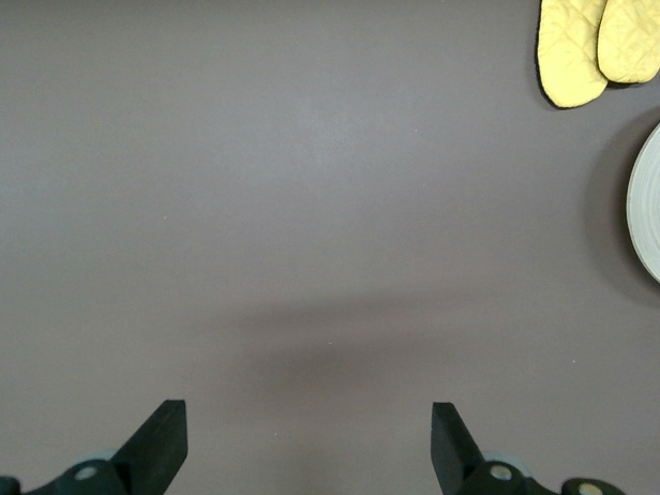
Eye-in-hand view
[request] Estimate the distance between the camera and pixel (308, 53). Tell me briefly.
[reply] Estimated at 22.1 inches.
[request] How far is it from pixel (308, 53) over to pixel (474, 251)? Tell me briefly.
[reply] Looks like 14.1 inches.
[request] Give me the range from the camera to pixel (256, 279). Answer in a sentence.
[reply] It's roughly 23.5 inches from the lens.
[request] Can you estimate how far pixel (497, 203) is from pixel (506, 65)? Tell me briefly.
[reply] Straight line: 7.3 inches.
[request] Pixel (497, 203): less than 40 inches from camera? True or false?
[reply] true
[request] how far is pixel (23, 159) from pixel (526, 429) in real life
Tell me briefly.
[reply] ~32.7 inches
